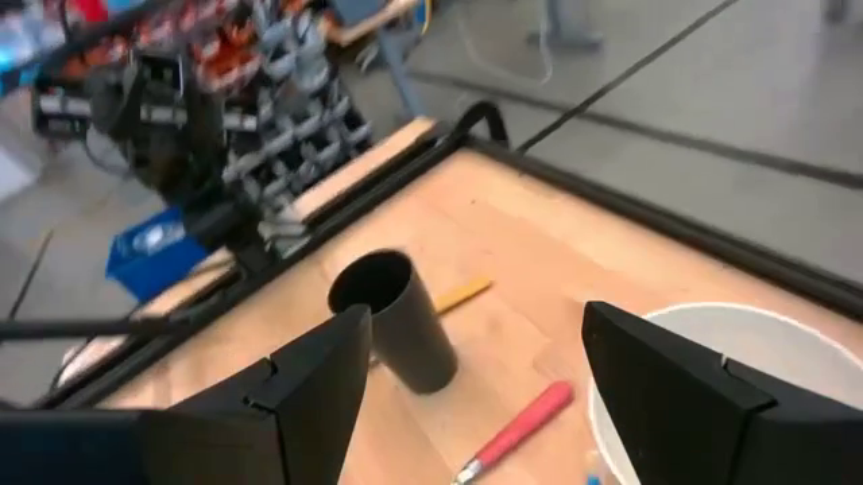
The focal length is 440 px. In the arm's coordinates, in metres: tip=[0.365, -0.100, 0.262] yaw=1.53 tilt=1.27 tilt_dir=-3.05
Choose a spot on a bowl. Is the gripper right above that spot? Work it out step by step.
Bowl: pixel (785, 346)
Going straight down, the gripper lands: below the picture
Gap right in the picture ≈ 0.140 m
Gap up in the picture ≈ 0.099 m
Picture right, in the arm's axes = (cos(yaw), sin(yaw)) = (cos(1.53), sin(1.53)) = (0.041, 0.999)
Picture up, in the arm's axes = (-sin(yaw), cos(yaw)) = (-0.999, 0.041)
Move = gap right × picture right + gap up × picture up = 0.140 × (0.041, 0.999) + 0.099 × (-0.999, 0.041) = (-0.093, 0.144) m
New position = tip + move = (0.365, -0.100) + (-0.093, 0.144) = (0.272, 0.044) m
Distance to move = √((-0.093)² + 0.144²) = 0.171 m
Lined up (within 0.02 m)? 0.171 ≥ 0.02, so no
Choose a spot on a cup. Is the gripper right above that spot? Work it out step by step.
Cup: pixel (398, 324)
Going straight down, the gripper lands: below the picture
Gap right in the picture ≈ -0.103 m
Gap up in the picture ≈ 0.148 m
Picture right, in the arm's axes = (cos(yaw), sin(yaw)) = (cos(1.53), sin(1.53)) = (0.041, 0.999)
Picture up, in the arm's axes = (-sin(yaw), cos(yaw)) = (-0.999, 0.041)
Move = gap right × picture right + gap up × picture up = -0.103 × (0.041, 0.999) + 0.148 × (-0.999, 0.041) = (-0.152, -0.097) m
New position = tip + move = (0.365, -0.100) + (-0.152, -0.097) = (0.213, -0.197) m
Distance to move = √((-0.152)² + (-0.097)²) = 0.180 m
Lined up (within 0.02 m)? 0.180 ≥ 0.02, so no
